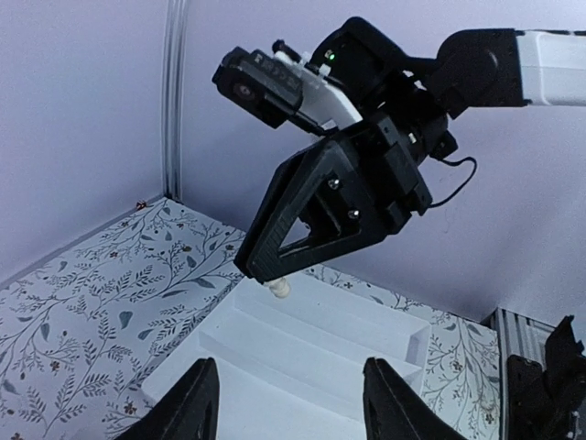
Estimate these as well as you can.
The white tray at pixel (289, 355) closer than 660 mm to the fingertips? (yes/no)
Yes

